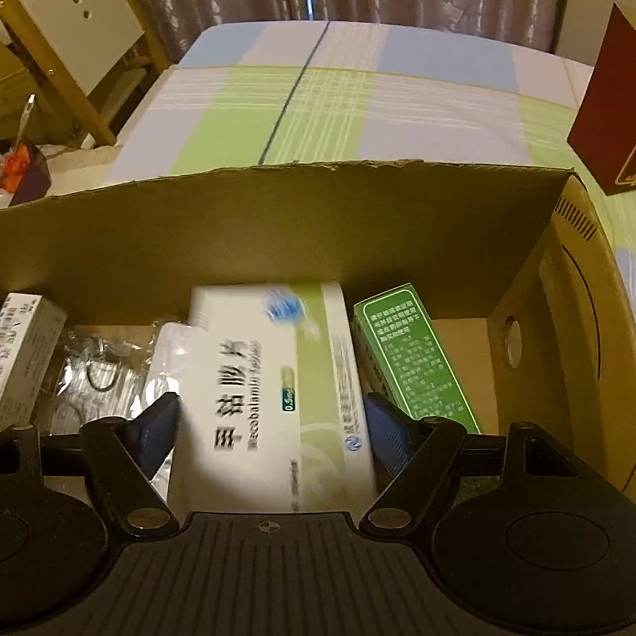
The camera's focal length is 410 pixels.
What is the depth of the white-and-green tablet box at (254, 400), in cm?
12.8
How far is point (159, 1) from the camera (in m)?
1.14
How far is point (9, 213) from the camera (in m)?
0.16
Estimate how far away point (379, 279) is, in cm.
19.1
